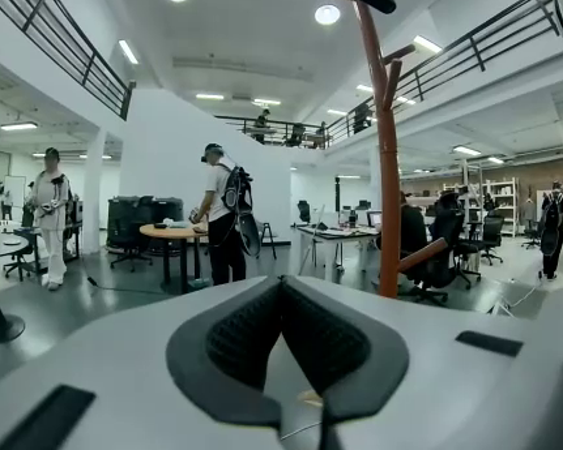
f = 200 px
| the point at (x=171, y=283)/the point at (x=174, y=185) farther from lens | the point at (x=174, y=185) |
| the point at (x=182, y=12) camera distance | 3.0 m |
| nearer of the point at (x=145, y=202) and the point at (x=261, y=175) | the point at (x=145, y=202) |
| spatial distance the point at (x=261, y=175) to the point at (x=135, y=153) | 3.0 m |
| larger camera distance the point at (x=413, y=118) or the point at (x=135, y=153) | the point at (x=135, y=153) |
